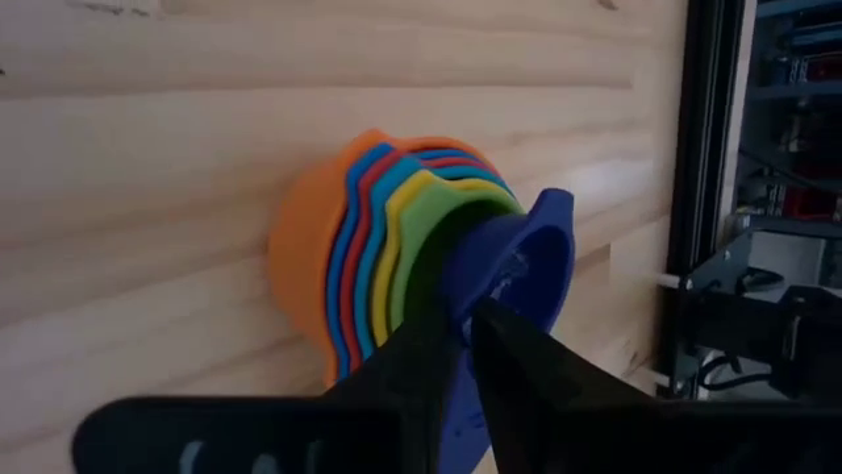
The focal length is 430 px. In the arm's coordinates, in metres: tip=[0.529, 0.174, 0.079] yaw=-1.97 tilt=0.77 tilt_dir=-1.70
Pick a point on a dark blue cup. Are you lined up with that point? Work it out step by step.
Dark blue cup: at (524, 261)
Spot straight below the gripper: (310, 266)
Error right in the image ~ 0.032 m
Error up in the image ~ 0.009 m
Image right, in the arm's axes = (cos(yaw), sin(yaw)) = (cos(-1.97), sin(-1.97)) = (-0.389, -0.921)
Image up, in the arm's axes = (-sin(yaw), cos(yaw)) = (0.921, -0.389)
Move = error right * image right + error up * image up = 0.032 * (-0.389, -0.921) + 0.009 * (0.921, -0.389) = (-0.004, -0.033) m
Target = tip + move = (0.529, 0.174) + (-0.004, -0.033) = (0.525, 0.141) m
Length of the move = sqrt((-0.004)**2 + (-0.033)**2) = 0.033 m
Lined up (within 0.02 m)? 0.033 >= 0.02, so no
